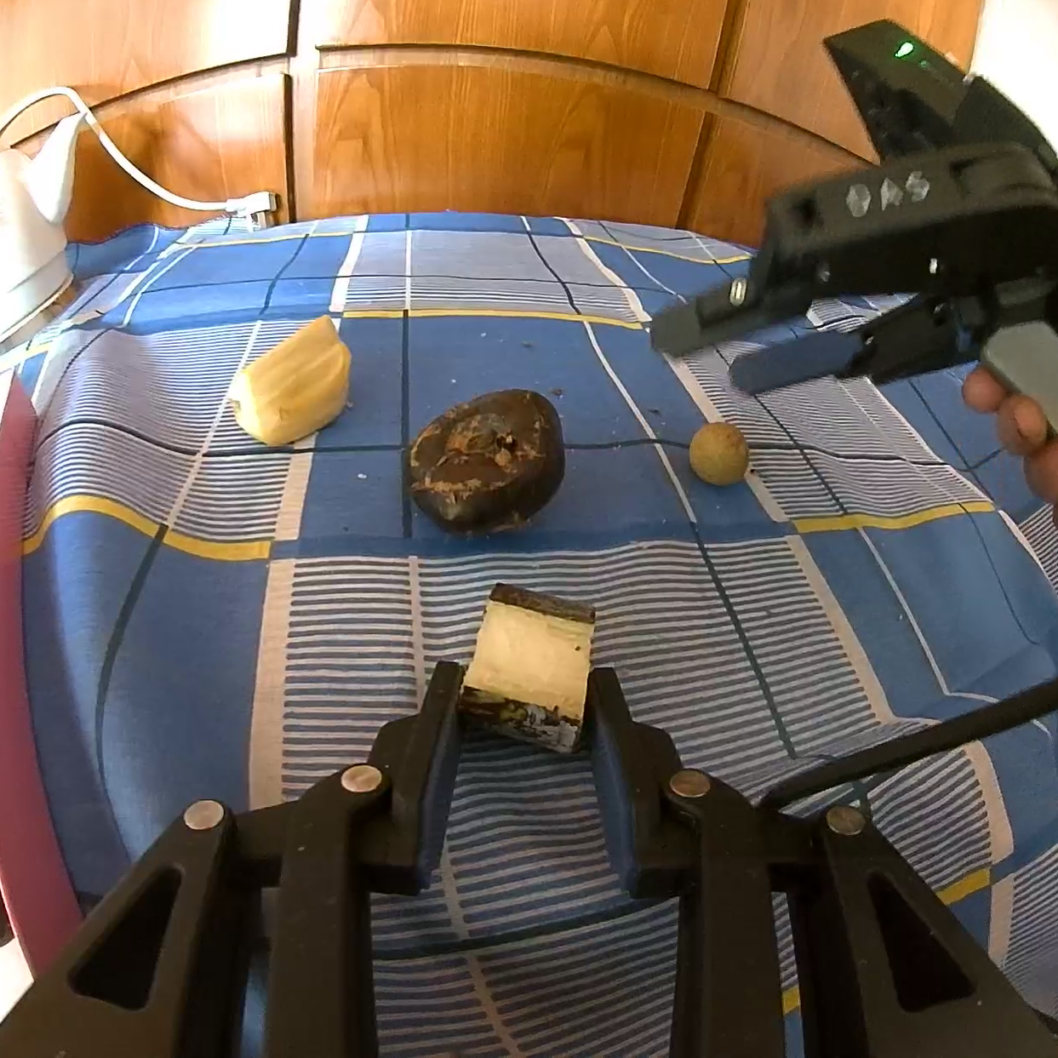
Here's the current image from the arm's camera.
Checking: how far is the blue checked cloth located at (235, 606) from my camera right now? Roughly 5 in from the viewpoint.
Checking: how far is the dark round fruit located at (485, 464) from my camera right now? Roughly 6 in from the viewpoint.
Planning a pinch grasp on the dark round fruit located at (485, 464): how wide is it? 2 in
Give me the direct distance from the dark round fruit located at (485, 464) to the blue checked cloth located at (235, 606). Somewhere around 3 in.
